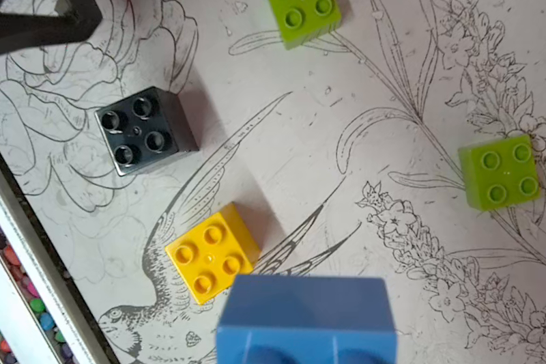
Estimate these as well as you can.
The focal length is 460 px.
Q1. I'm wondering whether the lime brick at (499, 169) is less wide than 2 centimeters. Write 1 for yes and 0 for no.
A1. 0

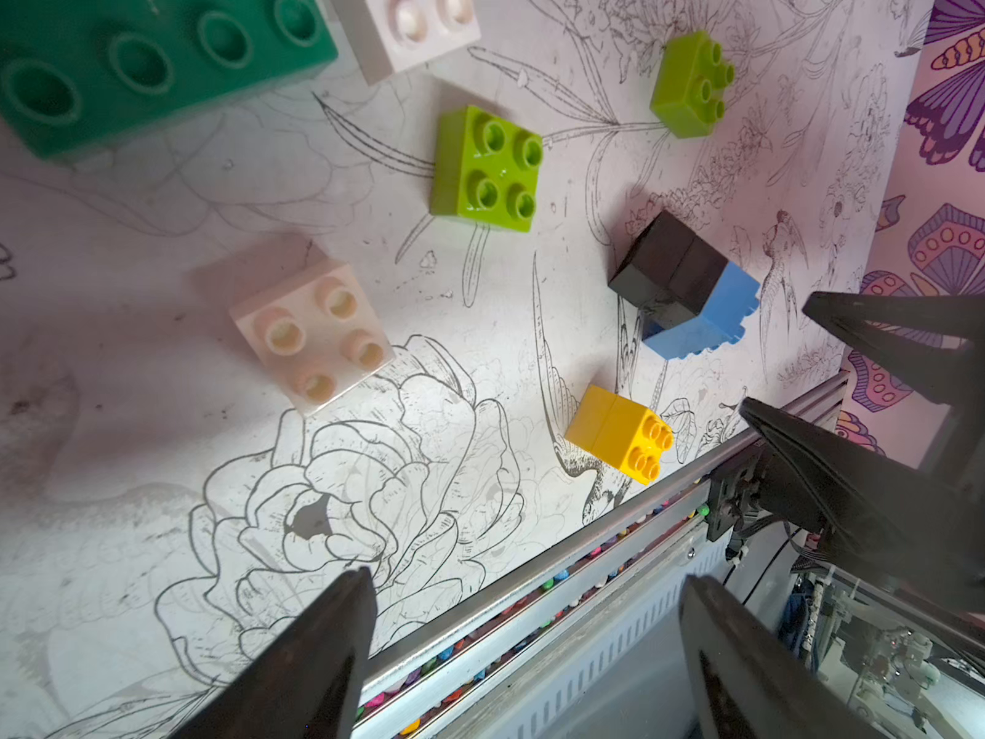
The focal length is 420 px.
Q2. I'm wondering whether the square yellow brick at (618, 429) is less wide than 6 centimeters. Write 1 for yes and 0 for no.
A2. 1

